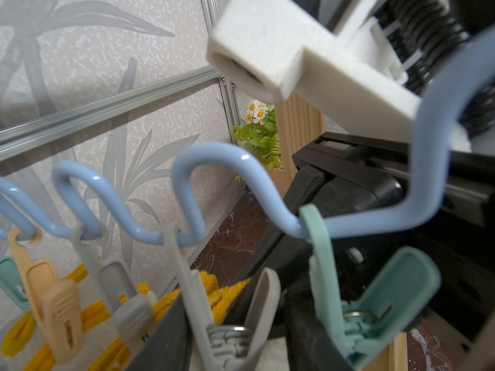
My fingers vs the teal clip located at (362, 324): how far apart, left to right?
1.7 in to the right.
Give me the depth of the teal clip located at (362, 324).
Around 3.1 in.
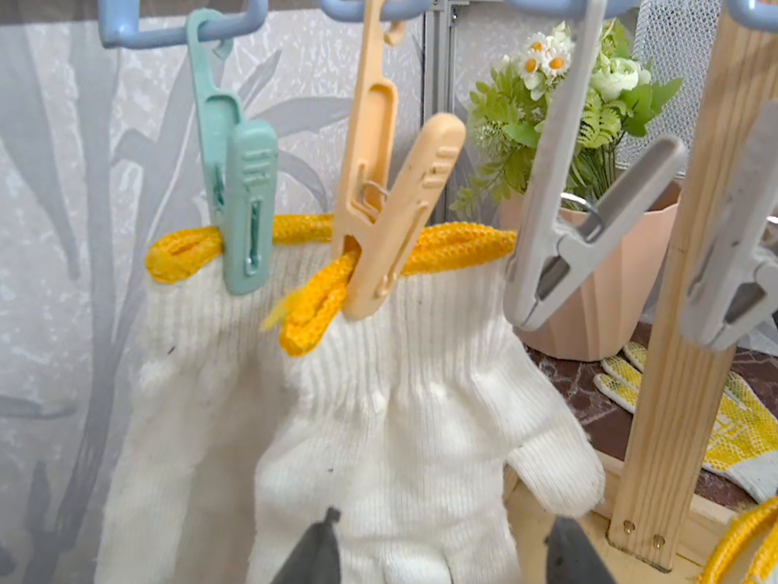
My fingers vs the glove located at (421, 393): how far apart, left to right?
0.3 in to the left.
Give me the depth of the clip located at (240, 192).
Around 5.2 in.
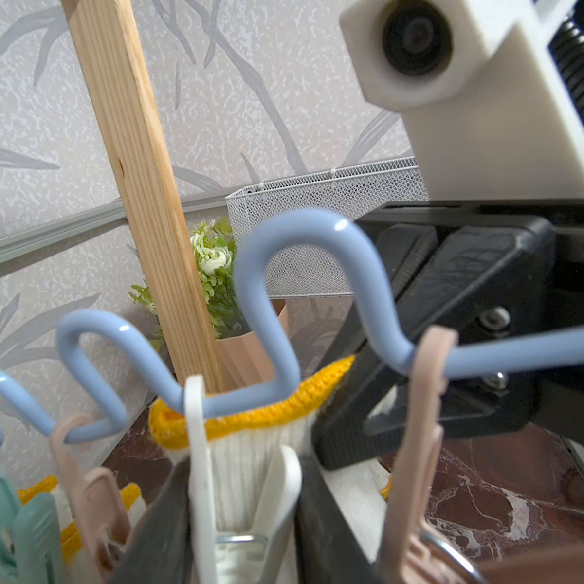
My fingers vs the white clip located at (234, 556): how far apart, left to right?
0.1 in to the left.
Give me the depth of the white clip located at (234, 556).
Around 3.2 in.
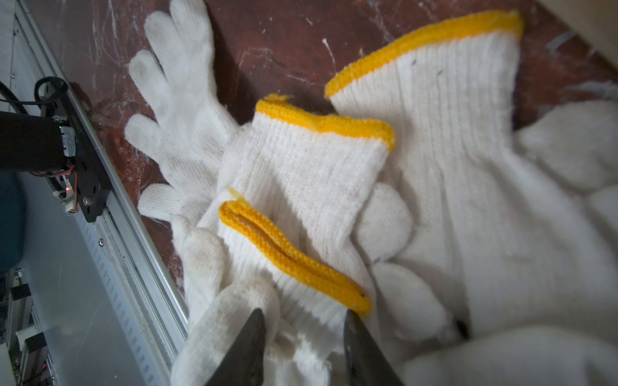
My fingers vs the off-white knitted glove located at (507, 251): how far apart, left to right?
2.4 in to the right.
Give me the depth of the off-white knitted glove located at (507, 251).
Around 2.5 in.
